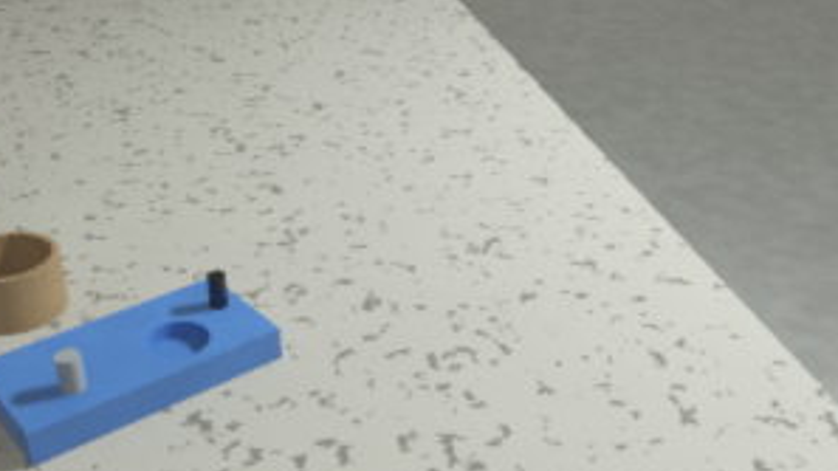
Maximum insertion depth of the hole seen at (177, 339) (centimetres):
0.9 cm
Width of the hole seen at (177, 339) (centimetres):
3.2 cm
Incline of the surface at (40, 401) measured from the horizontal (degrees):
0 deg
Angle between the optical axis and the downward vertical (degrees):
62 deg
